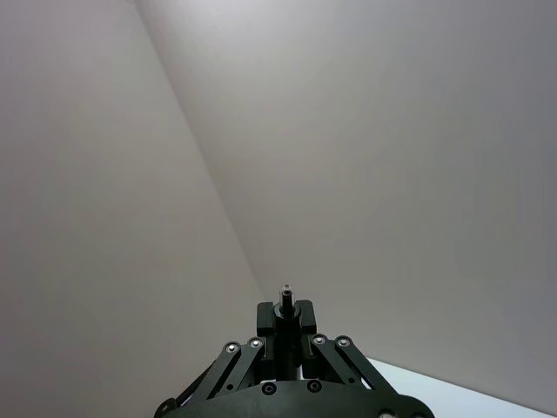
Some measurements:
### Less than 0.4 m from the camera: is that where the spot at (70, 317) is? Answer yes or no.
No

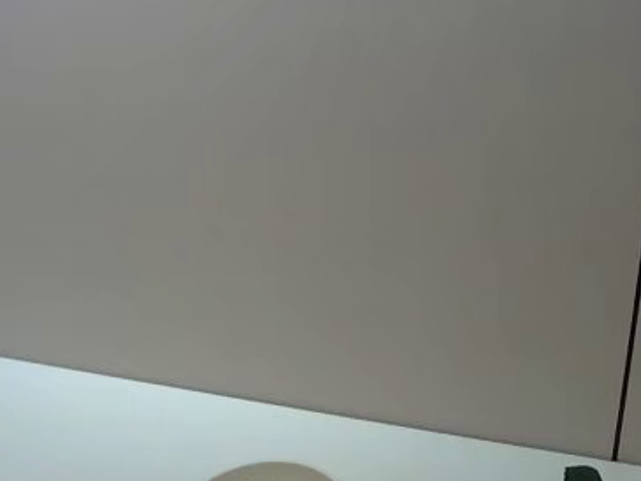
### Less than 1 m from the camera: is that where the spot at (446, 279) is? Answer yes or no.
Yes

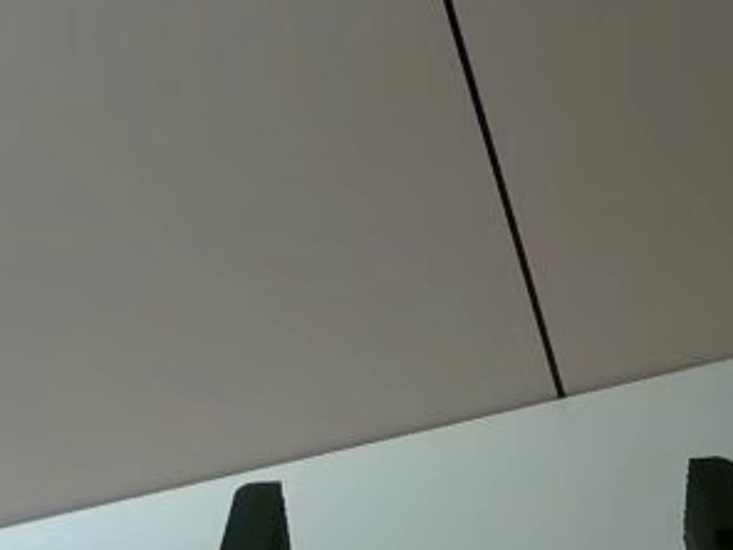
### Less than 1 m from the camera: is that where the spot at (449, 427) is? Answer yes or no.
Yes

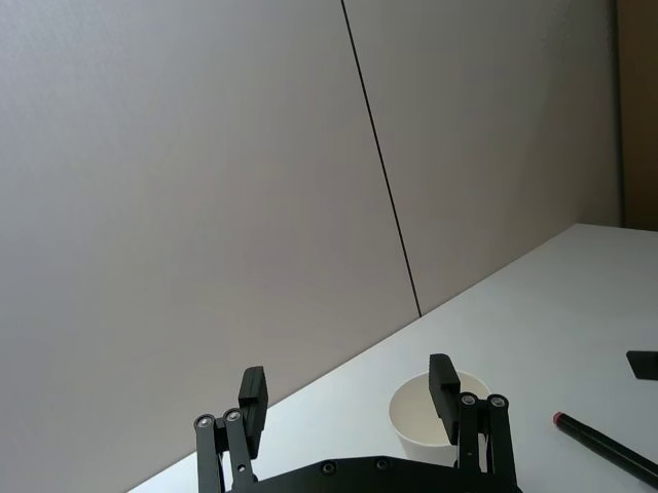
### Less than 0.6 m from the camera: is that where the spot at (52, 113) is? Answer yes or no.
Yes

